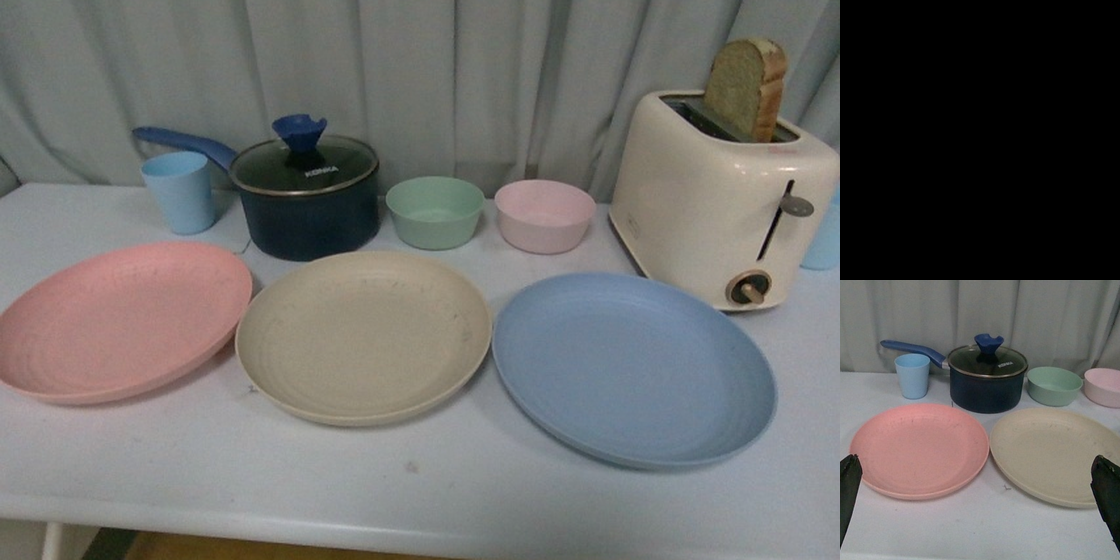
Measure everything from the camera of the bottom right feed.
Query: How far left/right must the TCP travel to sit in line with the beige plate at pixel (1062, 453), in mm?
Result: right: 190
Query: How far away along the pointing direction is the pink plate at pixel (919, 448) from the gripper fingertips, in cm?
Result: 30.3
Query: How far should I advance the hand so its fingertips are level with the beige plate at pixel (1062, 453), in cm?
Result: 28.6
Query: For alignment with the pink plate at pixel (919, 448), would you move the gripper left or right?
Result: left
